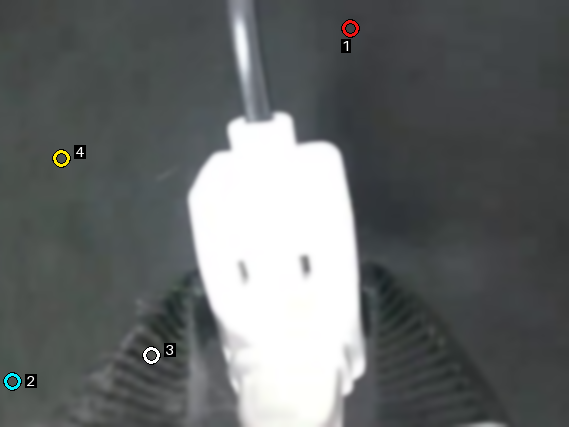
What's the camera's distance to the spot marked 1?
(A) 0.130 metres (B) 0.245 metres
A
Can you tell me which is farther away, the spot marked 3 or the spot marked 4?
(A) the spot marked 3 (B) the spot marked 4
B
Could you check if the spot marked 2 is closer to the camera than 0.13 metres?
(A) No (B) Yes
A
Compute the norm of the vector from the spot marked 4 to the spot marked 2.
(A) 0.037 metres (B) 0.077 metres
B
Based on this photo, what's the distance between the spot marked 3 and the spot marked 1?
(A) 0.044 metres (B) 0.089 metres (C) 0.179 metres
B
